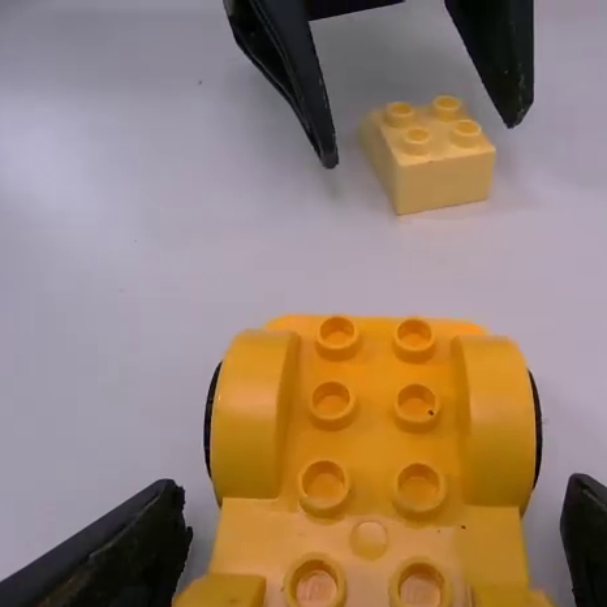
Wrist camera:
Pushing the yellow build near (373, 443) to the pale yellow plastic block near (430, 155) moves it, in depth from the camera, farther
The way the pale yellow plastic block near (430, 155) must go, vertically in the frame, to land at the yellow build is down.
